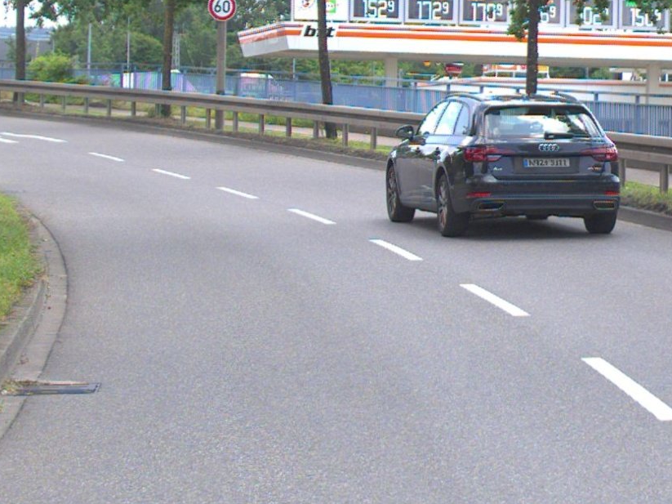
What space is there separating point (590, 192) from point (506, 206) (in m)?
0.91

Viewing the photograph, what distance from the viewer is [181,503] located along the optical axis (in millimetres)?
10558

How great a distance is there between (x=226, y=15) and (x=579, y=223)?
35702 millimetres

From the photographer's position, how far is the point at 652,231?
27.2 m

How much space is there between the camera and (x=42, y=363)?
1582 centimetres

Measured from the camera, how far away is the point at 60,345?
16.9 metres

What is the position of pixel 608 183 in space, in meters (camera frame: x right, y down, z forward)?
(2.62, -0.65, 26.88)

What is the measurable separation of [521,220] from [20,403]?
1595 centimetres

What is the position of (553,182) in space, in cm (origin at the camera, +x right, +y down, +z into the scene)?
(209, -66, 2687)

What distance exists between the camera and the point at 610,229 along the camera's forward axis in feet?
91.2

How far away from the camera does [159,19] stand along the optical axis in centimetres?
6618

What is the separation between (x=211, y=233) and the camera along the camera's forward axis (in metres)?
27.6

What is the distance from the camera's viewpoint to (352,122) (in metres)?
52.4

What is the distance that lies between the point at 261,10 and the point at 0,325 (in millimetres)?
43074

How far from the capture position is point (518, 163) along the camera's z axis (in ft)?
88.1

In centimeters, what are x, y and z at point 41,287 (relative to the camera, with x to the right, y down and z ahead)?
(-201, 24, 1922)

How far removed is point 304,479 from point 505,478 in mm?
792
